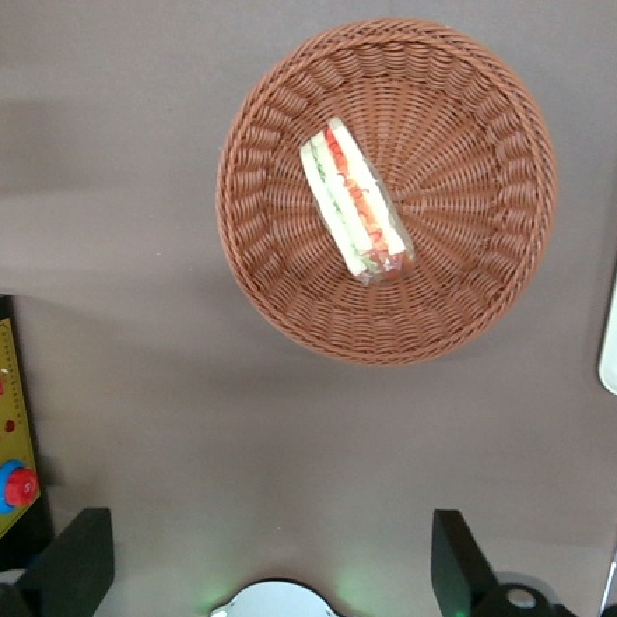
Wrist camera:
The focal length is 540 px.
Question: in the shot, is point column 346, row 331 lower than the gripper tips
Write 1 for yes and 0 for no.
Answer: 0

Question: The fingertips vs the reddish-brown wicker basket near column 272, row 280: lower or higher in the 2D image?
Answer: lower

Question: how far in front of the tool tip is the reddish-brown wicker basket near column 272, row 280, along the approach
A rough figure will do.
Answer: roughly 38 cm

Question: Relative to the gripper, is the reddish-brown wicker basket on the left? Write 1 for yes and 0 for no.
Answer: 1

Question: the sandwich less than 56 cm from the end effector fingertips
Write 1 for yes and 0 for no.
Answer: 1

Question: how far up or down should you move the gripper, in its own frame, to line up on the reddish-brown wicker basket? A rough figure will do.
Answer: up: 5 cm

